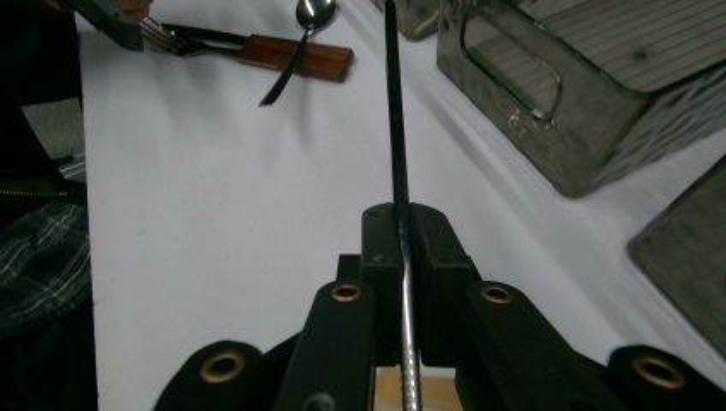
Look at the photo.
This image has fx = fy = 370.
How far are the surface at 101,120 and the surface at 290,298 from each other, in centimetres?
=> 22.8 centimetres.
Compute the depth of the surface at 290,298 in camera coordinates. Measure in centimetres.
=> 19.4 centimetres.
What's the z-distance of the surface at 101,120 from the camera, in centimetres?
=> 29.3 centimetres.
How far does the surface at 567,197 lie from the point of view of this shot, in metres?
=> 0.208 metres.
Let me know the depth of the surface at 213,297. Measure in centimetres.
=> 20.0 centimetres.
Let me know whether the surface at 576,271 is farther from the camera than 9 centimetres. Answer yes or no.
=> Yes.
